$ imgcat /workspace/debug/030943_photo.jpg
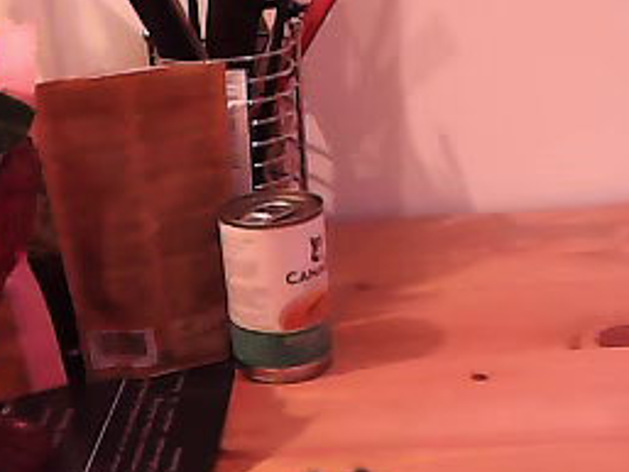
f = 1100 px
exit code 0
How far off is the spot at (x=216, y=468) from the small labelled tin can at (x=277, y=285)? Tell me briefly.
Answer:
About 101 mm, straight-line.
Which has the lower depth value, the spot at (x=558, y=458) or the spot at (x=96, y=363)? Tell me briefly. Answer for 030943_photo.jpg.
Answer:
The spot at (x=558, y=458) sits closer.
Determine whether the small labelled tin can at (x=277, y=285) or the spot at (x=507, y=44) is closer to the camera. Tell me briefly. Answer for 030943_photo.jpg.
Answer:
The small labelled tin can at (x=277, y=285) is nearer the lens.
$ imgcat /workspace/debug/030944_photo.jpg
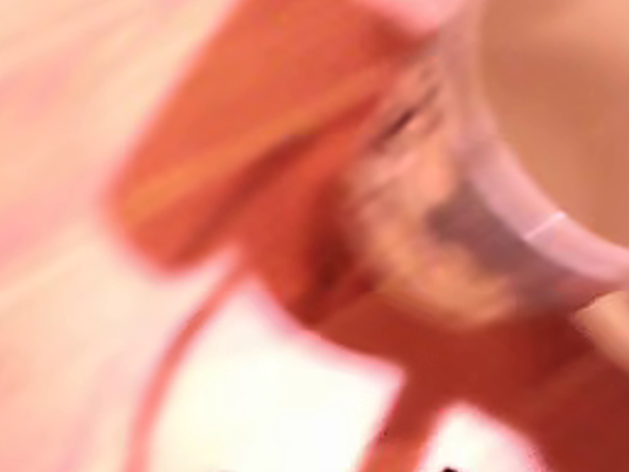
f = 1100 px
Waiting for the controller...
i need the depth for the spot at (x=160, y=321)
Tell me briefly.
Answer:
The spot at (x=160, y=321) sits about 273 mm away.
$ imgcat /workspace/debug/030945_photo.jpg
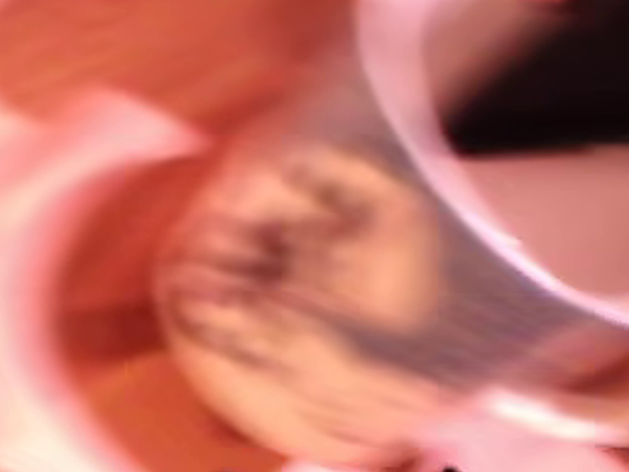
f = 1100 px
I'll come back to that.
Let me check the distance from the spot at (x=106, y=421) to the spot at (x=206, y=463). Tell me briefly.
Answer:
approx 28 mm
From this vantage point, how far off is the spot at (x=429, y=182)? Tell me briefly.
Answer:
187 mm, roughly.
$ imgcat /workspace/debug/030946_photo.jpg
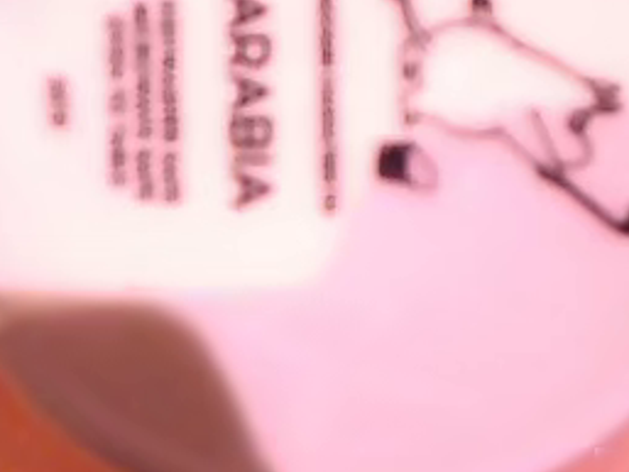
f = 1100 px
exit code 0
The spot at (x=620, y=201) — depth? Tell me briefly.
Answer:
Estimated at 89 mm.
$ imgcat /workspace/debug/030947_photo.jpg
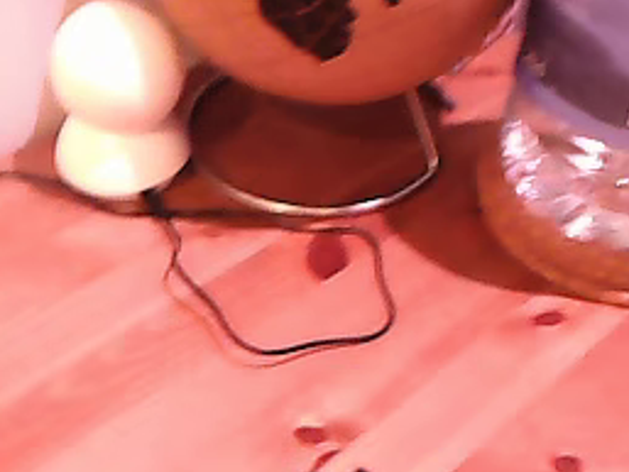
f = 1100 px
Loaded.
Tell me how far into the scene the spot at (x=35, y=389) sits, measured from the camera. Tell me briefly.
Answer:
Roughly 575 mm from the viewpoint.
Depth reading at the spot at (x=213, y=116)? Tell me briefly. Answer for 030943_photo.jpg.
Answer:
It's roughly 558 mm from the lens.
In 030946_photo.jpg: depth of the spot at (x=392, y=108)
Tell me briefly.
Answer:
88 mm or so.
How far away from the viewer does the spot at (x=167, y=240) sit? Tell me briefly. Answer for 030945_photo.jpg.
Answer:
Roughly 292 mm from the viewpoint.
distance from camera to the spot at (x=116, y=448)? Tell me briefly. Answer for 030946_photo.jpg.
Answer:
Close to 88 mm.
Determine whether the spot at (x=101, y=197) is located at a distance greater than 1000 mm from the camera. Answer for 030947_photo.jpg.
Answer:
no
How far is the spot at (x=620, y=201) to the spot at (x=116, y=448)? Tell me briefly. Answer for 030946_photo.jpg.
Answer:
~45 mm
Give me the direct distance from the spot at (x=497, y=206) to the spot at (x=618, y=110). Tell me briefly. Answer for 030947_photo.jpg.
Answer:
approx 124 mm
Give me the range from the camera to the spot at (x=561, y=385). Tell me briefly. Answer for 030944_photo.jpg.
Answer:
Roughly 302 mm.
